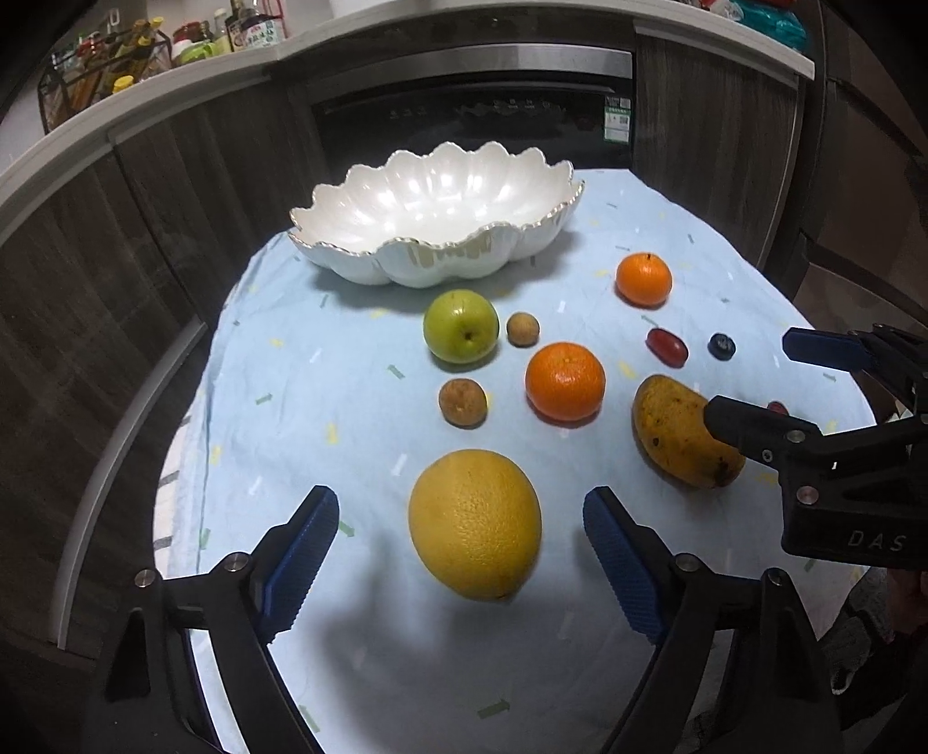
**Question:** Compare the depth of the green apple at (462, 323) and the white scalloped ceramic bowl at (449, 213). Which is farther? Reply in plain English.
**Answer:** Ranking the green apple at (462, 323) and the white scalloped ceramic bowl at (449, 213) by depth, the farther comes out as the white scalloped ceramic bowl.

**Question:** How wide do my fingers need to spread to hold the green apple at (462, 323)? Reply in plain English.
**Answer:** The breadth of the green apple at (462, 323) is about 4.7 centimeters.

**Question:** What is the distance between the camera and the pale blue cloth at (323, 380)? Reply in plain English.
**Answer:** In this image, the depth of the pale blue cloth at (323, 380) is roughly 23.9 centimeters.

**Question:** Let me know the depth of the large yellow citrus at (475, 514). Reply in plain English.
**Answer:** The estimated depth of the large yellow citrus at (475, 514) from the camera is 12.0 centimeters.

